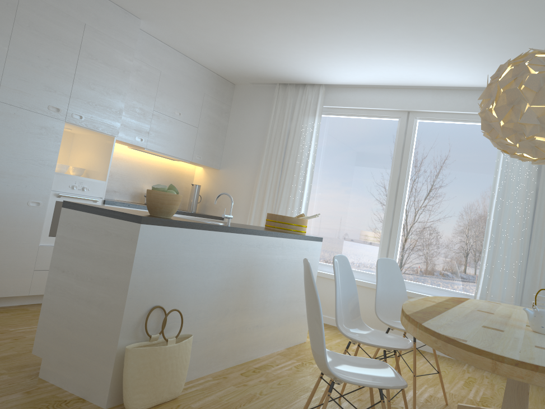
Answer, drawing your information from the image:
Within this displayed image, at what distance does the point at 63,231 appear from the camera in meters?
2.75

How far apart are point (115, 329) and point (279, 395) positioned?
3.75 ft

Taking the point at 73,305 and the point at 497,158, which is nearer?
the point at 73,305

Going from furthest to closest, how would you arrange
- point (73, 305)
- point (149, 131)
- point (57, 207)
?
point (149, 131) > point (57, 207) > point (73, 305)

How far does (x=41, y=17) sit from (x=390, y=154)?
3685mm

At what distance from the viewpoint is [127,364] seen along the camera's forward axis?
7.94 ft

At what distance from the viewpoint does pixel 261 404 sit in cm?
289

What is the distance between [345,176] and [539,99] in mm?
3332

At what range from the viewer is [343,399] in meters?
3.21

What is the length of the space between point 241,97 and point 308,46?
1960mm

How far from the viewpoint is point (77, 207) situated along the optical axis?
272 centimetres

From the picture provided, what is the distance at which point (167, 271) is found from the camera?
272cm

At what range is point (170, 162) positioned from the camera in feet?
20.3

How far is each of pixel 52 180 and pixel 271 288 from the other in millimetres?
2021

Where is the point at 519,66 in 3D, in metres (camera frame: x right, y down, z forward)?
(1.29, -0.72, 2.56)

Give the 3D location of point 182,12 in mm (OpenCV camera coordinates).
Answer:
(-794, -1699, 4296)

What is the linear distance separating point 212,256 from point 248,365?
98cm

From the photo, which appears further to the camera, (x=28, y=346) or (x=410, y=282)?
(x=410, y=282)

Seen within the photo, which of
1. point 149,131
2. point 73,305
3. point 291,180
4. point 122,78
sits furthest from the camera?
point 291,180

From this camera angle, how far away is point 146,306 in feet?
8.58

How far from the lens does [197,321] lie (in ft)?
9.97

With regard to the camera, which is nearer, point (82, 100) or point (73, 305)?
point (73, 305)

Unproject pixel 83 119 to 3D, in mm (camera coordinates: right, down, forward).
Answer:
(-1638, -734, 4241)
